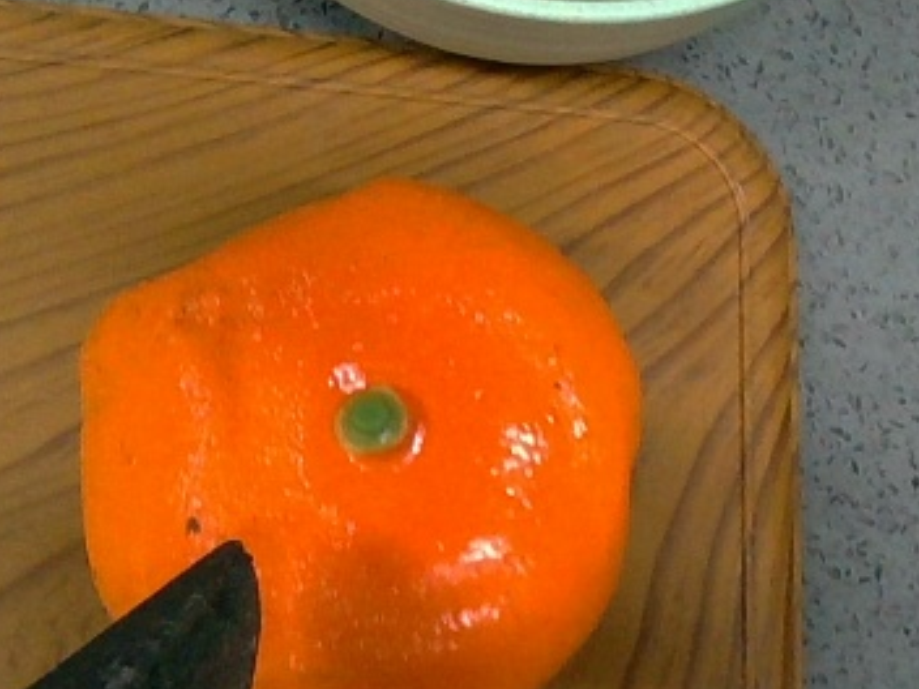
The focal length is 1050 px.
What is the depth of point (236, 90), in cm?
17.8
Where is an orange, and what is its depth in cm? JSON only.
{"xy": [385, 392], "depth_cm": 11.6}
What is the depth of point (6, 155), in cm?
16.8
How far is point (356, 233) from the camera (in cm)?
12.3
